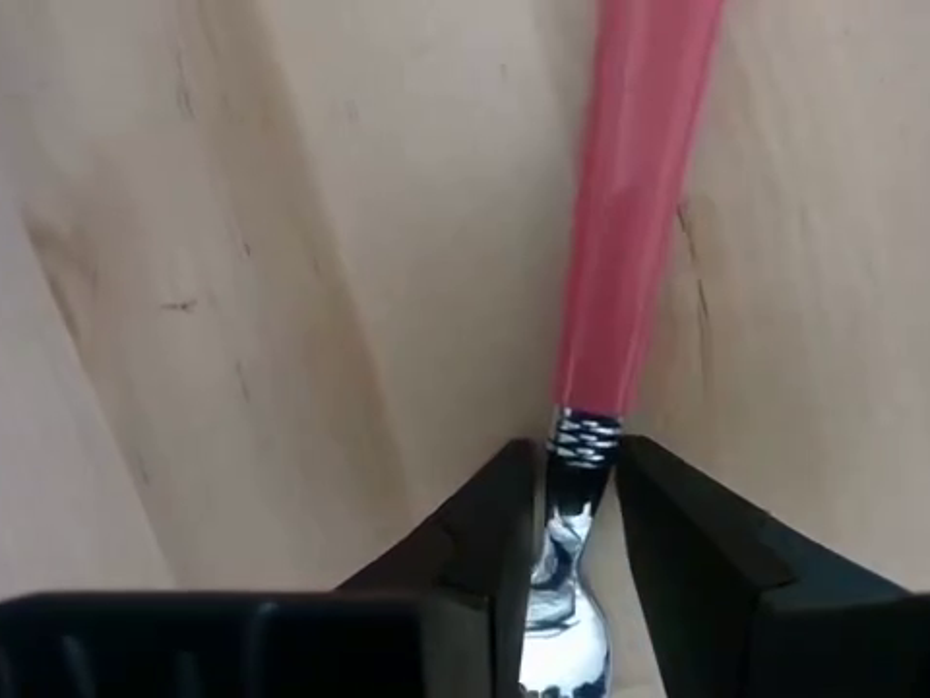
How far are you from the red handle? Measure from the fingertips. No need to be exact. It measures 3 inches.
